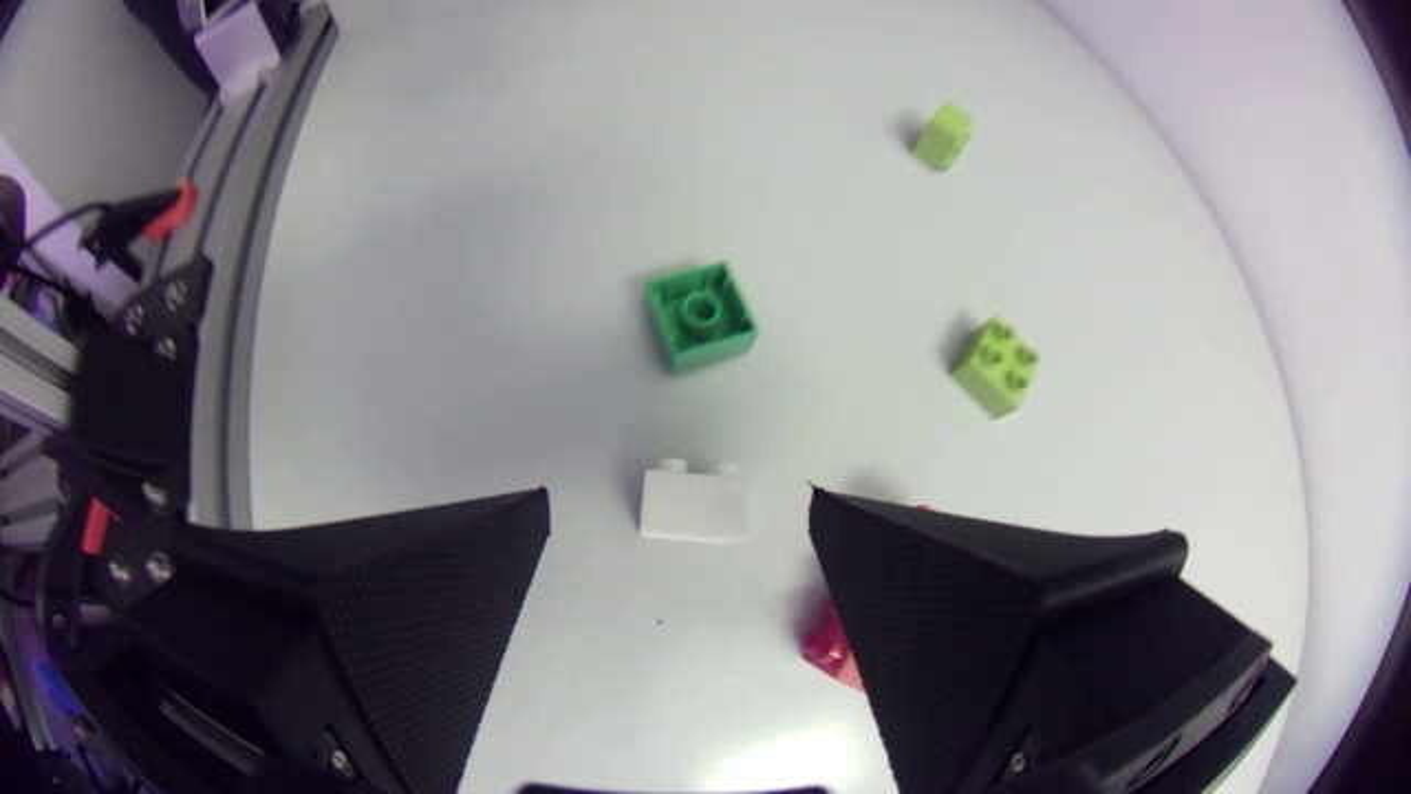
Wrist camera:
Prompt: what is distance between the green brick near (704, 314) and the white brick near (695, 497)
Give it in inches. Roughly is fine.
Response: I'd say 3 inches.

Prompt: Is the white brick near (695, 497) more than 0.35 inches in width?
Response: Yes

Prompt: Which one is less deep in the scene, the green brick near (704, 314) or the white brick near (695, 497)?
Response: The white brick, I think.

